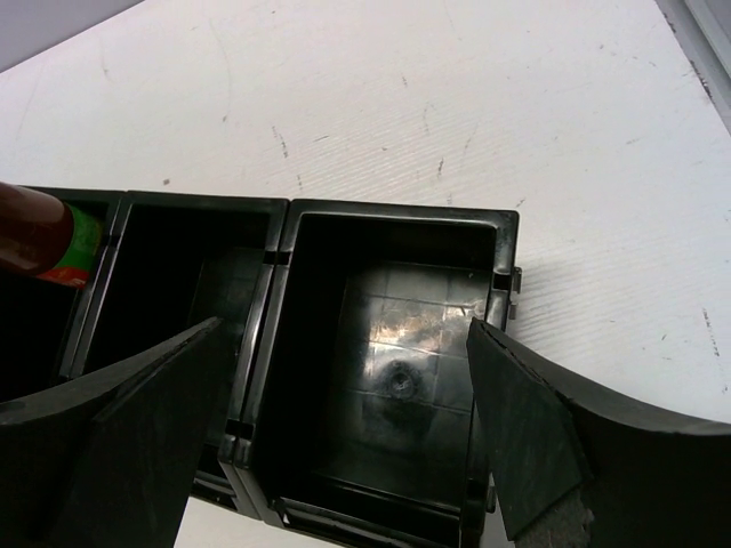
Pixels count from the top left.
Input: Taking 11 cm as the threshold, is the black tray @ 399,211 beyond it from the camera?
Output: Yes.
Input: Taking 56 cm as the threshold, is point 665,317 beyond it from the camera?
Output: No.
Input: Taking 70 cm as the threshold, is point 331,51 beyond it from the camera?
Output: No.
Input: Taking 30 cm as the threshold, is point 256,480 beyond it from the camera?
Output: No.
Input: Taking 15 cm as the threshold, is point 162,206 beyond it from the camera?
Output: Yes.
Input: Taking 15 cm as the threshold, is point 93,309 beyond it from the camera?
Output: Yes.
